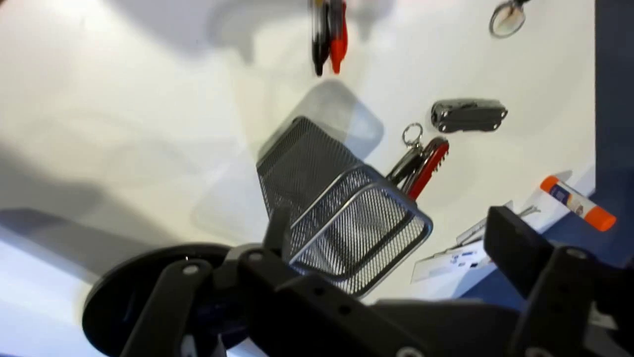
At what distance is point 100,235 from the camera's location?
331 millimetres

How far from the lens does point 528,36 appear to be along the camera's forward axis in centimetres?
38.7

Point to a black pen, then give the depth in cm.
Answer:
(320, 47), 30.0 cm

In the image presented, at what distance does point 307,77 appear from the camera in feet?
1.043

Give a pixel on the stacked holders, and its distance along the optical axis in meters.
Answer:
(306,166), 0.285 meters

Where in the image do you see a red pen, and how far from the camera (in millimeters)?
[339, 47], 300 millimeters

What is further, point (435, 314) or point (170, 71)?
point (170, 71)

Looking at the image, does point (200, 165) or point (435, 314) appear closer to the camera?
point (435, 314)

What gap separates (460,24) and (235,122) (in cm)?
23.1

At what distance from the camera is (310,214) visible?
25.0 cm

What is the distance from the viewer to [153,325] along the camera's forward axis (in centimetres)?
8.6

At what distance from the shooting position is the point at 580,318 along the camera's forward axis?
0.081m

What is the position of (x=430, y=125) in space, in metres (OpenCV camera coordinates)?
(0.125, -0.063, 0.411)

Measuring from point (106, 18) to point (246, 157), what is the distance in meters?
0.152

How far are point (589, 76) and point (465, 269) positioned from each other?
36.2 cm

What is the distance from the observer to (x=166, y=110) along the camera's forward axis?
0.940 feet

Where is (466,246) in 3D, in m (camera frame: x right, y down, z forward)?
(0.243, 0.109, 0.605)

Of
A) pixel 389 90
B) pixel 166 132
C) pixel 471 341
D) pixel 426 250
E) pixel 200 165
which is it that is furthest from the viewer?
pixel 426 250

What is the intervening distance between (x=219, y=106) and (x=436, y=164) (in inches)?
10.29

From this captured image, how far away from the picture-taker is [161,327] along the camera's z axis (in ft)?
0.281
